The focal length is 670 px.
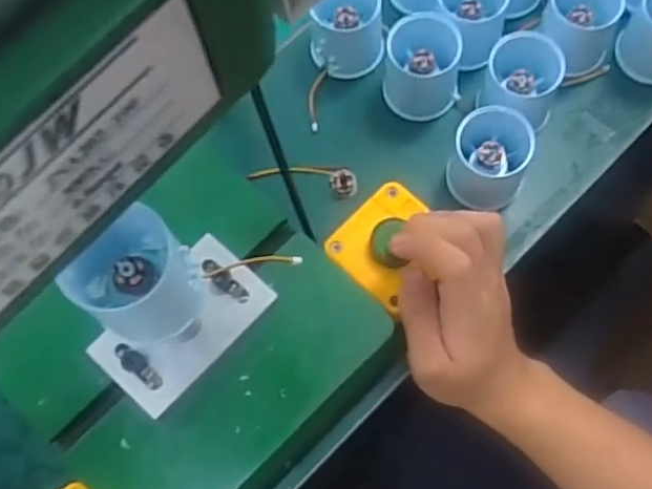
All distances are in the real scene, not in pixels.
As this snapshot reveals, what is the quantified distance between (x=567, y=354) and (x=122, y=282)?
0.947 meters

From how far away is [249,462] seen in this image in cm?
36.6

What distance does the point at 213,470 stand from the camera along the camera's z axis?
361mm

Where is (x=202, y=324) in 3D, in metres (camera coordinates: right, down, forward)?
(-0.072, 0.048, 0.390)

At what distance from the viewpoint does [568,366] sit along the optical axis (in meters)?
1.096

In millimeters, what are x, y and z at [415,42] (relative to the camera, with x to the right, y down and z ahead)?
(66, -144, 512)

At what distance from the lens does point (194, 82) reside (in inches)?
5.86

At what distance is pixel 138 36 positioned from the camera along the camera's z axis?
0.127 meters

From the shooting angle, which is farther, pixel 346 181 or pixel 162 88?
pixel 346 181

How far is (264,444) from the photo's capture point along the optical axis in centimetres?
37.0

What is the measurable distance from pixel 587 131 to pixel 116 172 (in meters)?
0.439

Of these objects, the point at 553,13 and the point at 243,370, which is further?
the point at 553,13

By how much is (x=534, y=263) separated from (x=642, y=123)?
621mm

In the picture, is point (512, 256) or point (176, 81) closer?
point (176, 81)

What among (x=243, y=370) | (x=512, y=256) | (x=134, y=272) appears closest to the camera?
(x=134, y=272)

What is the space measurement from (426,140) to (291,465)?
256 mm

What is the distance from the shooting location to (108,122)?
135 millimetres

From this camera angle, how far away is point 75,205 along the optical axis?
0.467 ft

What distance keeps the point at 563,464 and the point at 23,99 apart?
0.402 meters

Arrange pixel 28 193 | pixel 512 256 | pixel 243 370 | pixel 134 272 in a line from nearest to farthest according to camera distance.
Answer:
pixel 28 193 → pixel 134 272 → pixel 243 370 → pixel 512 256

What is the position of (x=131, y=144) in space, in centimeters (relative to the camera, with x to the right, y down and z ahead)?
(-4.0, -2.0, 14.5)

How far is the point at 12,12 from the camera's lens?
0.407 ft

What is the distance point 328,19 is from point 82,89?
0.422 m
